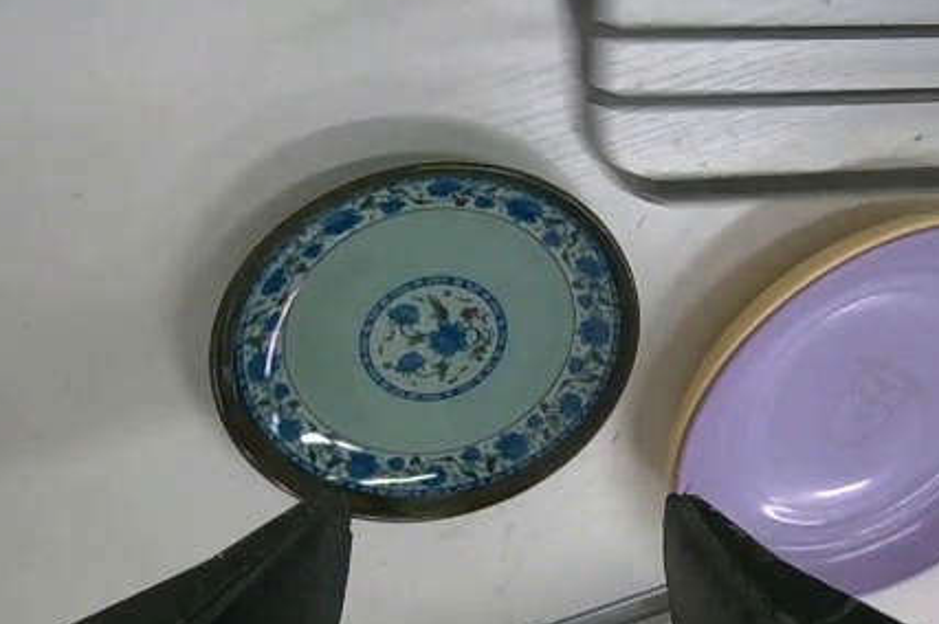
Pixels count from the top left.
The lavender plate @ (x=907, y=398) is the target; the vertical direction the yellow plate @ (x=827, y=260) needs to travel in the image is down.
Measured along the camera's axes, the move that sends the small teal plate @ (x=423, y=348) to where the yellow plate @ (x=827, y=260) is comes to 5.8 inches right, 1.3 inches up and 0.1 inches back.
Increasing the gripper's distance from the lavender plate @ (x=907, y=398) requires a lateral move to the left.
